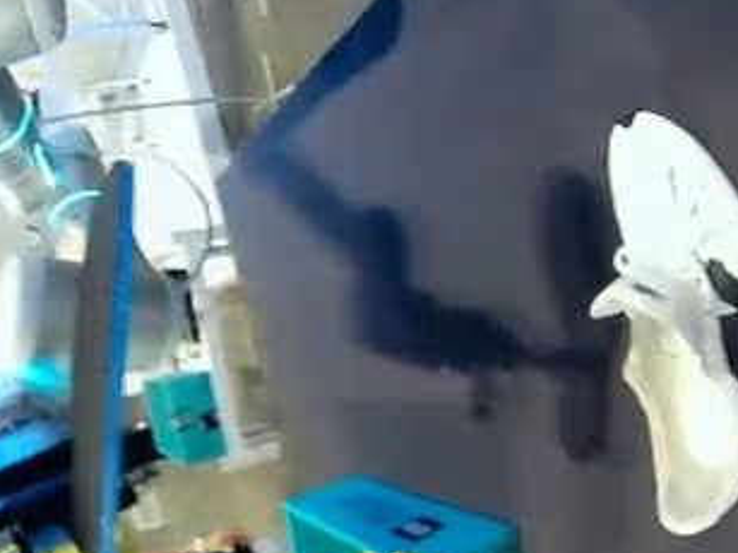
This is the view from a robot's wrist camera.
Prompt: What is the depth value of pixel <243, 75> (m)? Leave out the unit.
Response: 2.474

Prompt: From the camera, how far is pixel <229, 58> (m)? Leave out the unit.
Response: 2.556

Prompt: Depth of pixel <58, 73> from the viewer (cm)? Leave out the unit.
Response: 290.5

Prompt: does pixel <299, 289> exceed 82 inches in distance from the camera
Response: No.

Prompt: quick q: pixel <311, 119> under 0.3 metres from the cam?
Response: No.

